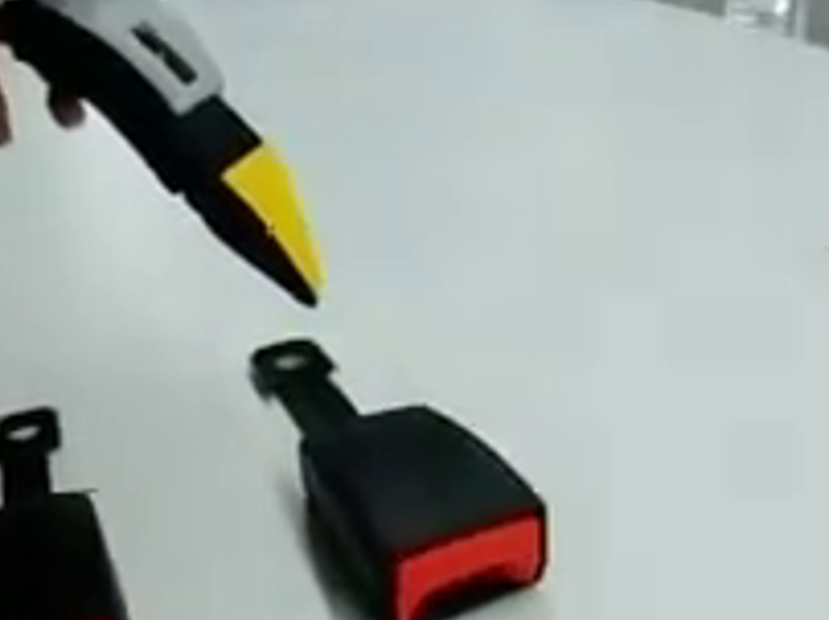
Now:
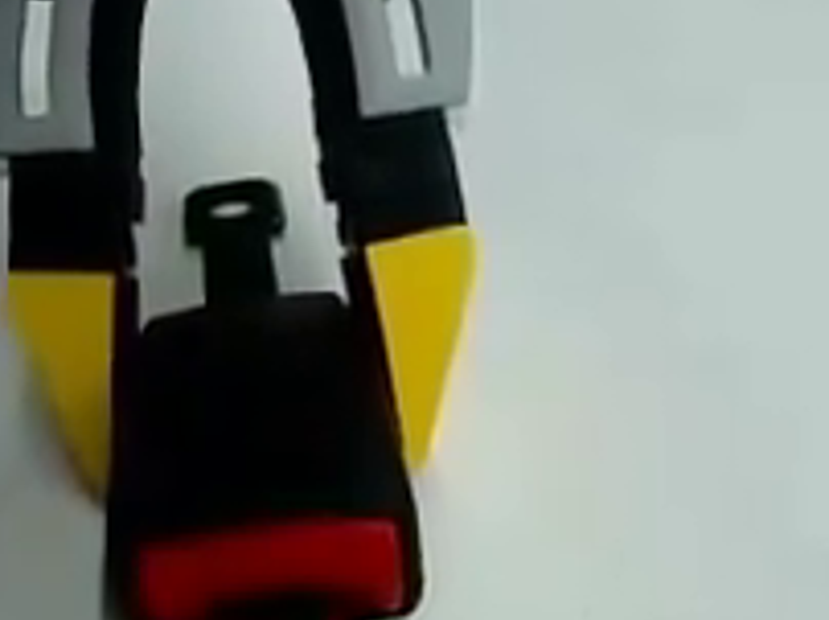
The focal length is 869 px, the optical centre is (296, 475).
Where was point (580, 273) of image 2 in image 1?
[537, 371]
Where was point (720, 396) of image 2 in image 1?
[650, 428]
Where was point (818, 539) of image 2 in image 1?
[737, 495]
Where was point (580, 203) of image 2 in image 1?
[521, 326]
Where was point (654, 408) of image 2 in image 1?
[612, 443]
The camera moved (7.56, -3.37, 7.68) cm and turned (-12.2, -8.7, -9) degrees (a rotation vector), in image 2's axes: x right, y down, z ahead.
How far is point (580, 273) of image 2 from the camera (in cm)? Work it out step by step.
In image 1: (537, 371)
Lens distortion: too large to triangulate
Depth by eye ≈ 21.5 cm
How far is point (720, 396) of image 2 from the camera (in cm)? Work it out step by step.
In image 1: (650, 428)
Lens distortion: too large to triangulate
Depth by eye ≈ 18.4 cm
